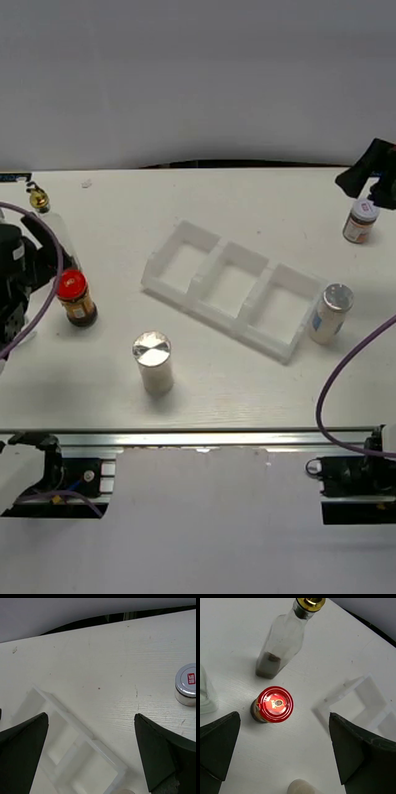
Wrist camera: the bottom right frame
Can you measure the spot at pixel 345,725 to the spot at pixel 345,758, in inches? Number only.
0.9
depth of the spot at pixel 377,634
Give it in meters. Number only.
0.617
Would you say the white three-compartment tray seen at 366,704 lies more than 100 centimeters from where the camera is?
No
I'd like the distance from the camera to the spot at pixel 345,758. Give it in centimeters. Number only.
10.7
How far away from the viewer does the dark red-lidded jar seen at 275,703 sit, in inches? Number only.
11.0
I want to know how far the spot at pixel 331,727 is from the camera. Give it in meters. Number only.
0.140
